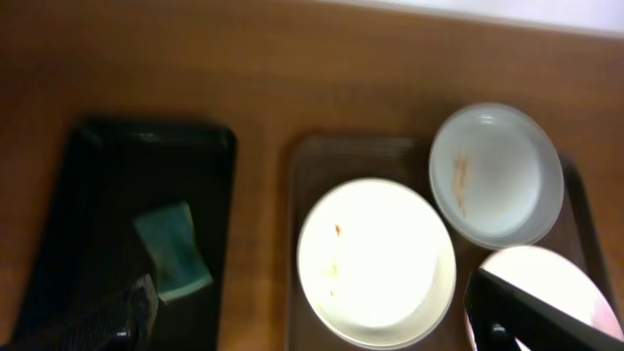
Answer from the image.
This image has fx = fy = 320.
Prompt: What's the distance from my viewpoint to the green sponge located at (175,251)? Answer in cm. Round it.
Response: Depth: 34 cm.

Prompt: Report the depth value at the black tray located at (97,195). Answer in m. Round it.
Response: 0.37 m from the camera.

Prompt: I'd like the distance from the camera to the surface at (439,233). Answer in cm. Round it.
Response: Estimated at 39 cm.

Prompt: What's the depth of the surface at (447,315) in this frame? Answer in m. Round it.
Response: It's 0.38 m away.

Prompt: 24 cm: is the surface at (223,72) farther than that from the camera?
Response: yes

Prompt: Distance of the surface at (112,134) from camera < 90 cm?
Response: yes

